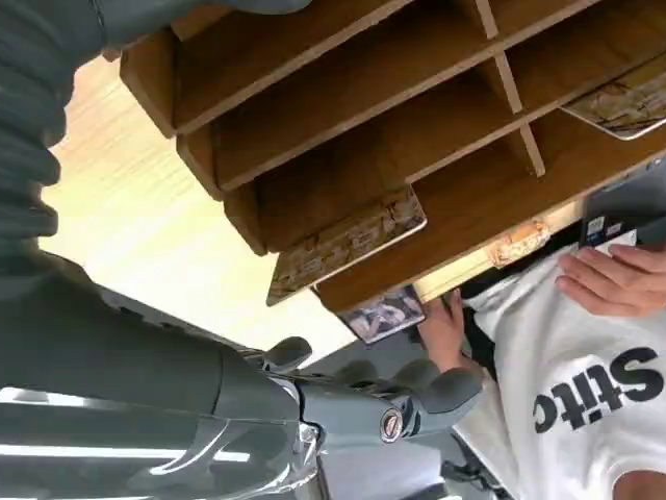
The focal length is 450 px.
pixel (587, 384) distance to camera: 72.3 cm
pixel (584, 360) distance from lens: 73.4 cm
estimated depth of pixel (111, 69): 22.8 cm
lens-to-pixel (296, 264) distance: 16.1 cm
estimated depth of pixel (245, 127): 17.0 cm
